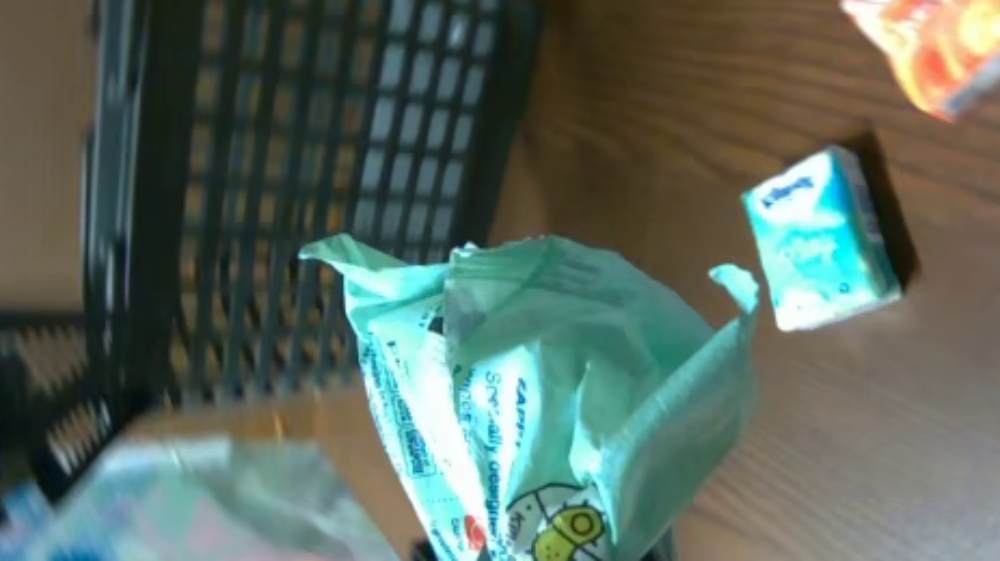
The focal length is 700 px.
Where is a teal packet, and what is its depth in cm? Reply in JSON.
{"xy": [826, 266], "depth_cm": 31.6}
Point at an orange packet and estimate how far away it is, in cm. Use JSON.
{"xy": [951, 7], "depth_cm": 27.0}
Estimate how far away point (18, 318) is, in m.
0.321
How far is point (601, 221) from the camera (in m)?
0.483
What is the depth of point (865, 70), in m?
0.332
